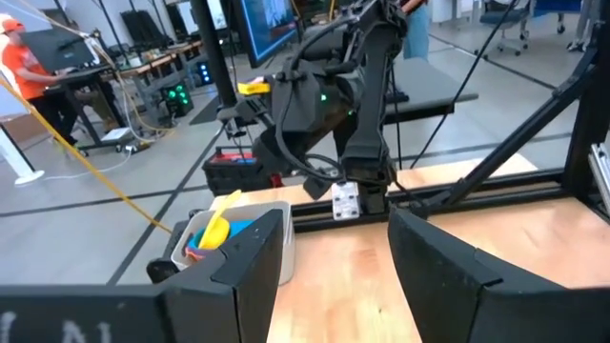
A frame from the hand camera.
Give the range difference of the surface at column 72, row 216 relative to the surface at column 247, row 281. Report lengths in metres.
Estimated 2.53 m.
Depth to the surface at column 193, row 173, please. Report lengths in metres.
Estimated at 2.87 m.
camera to the surface at column 293, row 116 distance pls
Report lengths in metres.
I'd say 0.35 m.
Depth of the surface at column 566, row 46 from the viewer in metres?
4.06 m.
